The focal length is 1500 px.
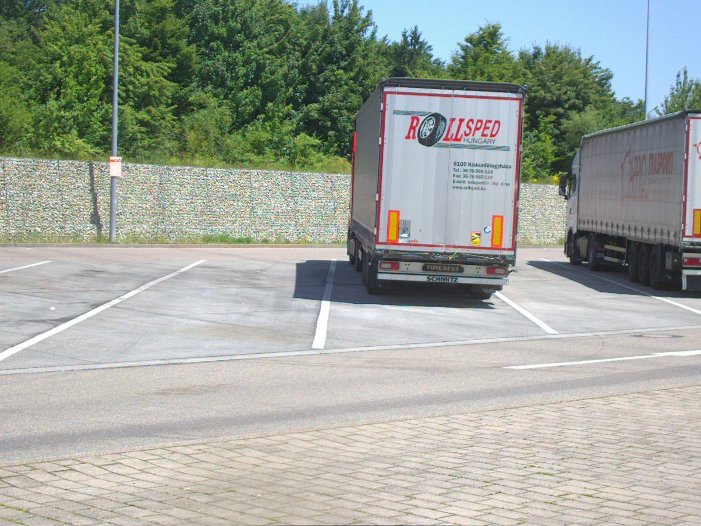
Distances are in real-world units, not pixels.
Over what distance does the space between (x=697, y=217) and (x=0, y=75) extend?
2654cm

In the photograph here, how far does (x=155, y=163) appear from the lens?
49.9 metres

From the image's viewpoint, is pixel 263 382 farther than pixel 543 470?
Yes

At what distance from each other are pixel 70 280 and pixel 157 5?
30153 millimetres

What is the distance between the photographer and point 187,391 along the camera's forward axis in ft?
45.0

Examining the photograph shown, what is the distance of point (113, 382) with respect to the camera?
14518 millimetres

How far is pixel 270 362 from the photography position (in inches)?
673

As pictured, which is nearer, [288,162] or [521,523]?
[521,523]

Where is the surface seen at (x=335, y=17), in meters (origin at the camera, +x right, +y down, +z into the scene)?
(-0.61, -9.82, 60.57)

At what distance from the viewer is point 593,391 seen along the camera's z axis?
14.0m

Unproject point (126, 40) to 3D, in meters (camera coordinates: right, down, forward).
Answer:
(-7.81, -7.74, 52.48)

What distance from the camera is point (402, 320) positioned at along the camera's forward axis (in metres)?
23.5

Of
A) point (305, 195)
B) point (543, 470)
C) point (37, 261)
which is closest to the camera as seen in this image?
point (543, 470)

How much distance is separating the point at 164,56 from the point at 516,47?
21014 mm

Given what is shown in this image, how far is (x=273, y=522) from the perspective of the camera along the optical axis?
7108 millimetres

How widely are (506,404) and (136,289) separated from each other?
52.2 feet

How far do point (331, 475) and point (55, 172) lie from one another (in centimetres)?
4008

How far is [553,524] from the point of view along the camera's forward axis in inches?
285

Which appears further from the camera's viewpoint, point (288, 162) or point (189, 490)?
point (288, 162)

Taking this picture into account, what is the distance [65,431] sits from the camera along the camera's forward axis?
10.7 meters

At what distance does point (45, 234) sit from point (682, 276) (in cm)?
2100

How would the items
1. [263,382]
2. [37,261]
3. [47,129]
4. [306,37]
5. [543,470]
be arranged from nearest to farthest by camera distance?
[543,470] < [263,382] < [37,261] < [47,129] < [306,37]

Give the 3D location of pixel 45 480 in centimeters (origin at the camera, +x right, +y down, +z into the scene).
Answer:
(-162, 115, 799)
